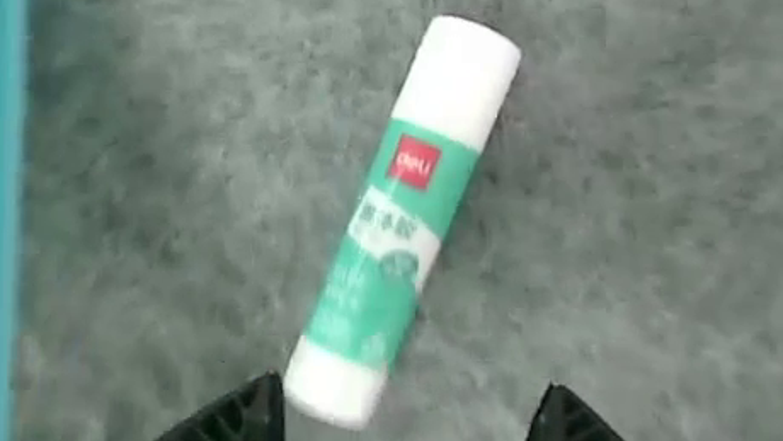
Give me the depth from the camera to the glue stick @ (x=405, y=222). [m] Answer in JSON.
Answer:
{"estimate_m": 0.158}
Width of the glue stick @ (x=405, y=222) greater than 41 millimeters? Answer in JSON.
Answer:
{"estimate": false}
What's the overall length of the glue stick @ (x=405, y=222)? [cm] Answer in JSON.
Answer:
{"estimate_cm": 8.9}
